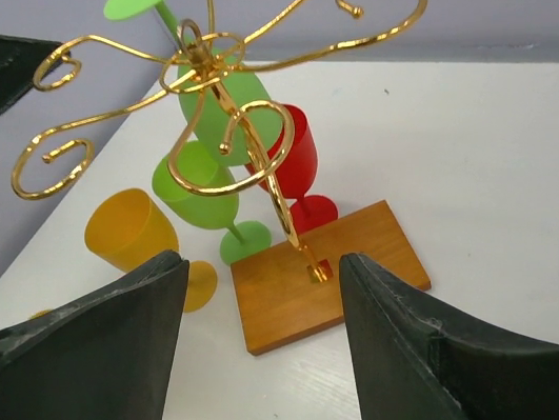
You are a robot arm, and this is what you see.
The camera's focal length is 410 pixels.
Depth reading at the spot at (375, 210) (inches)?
19.8 inches

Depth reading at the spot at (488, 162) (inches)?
20.2 inches

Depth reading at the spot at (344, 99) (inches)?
26.3 inches

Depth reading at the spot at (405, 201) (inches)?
20.5 inches

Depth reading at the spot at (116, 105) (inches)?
34.4 inches

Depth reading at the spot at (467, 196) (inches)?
19.6 inches

